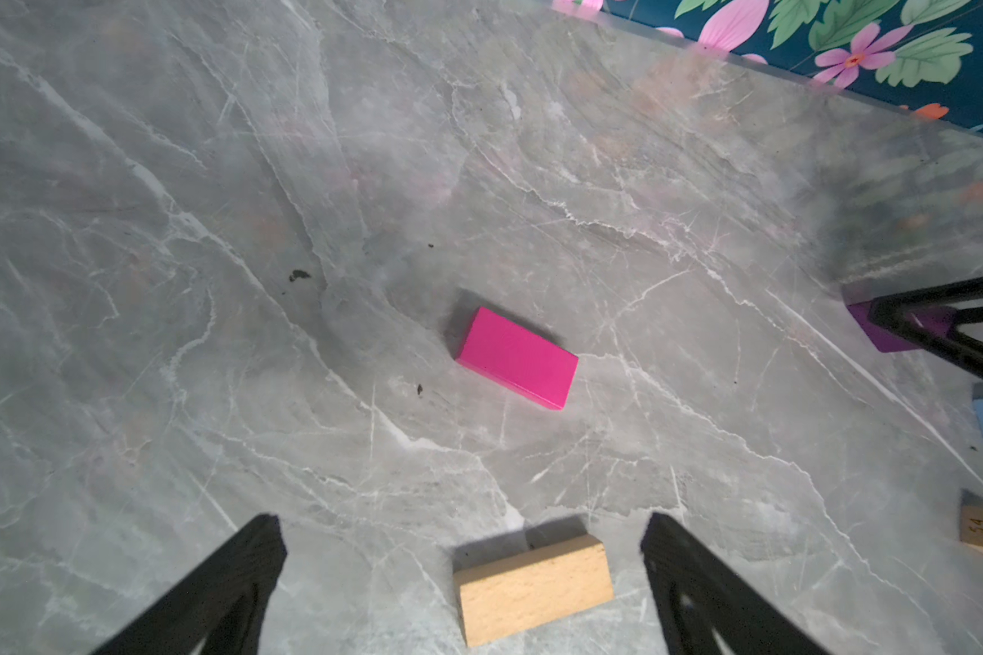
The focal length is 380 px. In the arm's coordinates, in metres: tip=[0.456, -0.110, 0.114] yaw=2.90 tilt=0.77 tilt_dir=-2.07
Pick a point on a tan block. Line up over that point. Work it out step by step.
Tan block: pixel (533, 588)
Spot straight below the gripper: (427, 482)
Offset right in the image ≈ 0.050 m
Offset up in the image ≈ -0.044 m
Image right, in the arm's axes = (cos(yaw), sin(yaw)) = (cos(2.90), sin(2.90)) = (-0.971, 0.239)
Image up, in the arm's axes = (-sin(yaw), cos(yaw)) = (-0.239, -0.971)
Move = offset right × image right + offset up × image up = 0.050 × (-0.971, 0.239) + (-0.044) × (-0.239, -0.971) = (-0.038, 0.055) m
New position = tip + move = (0.456, -0.110) + (-0.038, 0.055) = (0.418, -0.055) m
Length of the move = √((-0.038)² + 0.055²) = 0.067 m
Lined up before the move (within 0.02 m)? 0.067 ≥ 0.02, so no
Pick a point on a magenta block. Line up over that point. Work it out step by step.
Magenta block: pixel (516, 357)
Spot straight below the gripper: (427, 482)
Offset right in the image ≈ 0.042 m
Offset up in the image ≈ 0.057 m
Image right, in the arm's axes = (cos(yaw), sin(yaw)) = (cos(2.90), sin(2.90)) = (-0.971, 0.239)
Image up, in the arm's axes = (-sin(yaw), cos(yaw)) = (-0.239, -0.971)
Move = offset right × image right + offset up × image up = 0.042 × (-0.971, 0.239) + 0.057 × (-0.239, -0.971) = (-0.054, -0.045) m
New position = tip + move = (0.456, -0.110) + (-0.054, -0.045) = (0.402, -0.155) m
Length of the move = √((-0.054)² + (-0.045)²) = 0.070 m
Lined up before the move (within 0.02 m)? 0.070 ≥ 0.02, so no
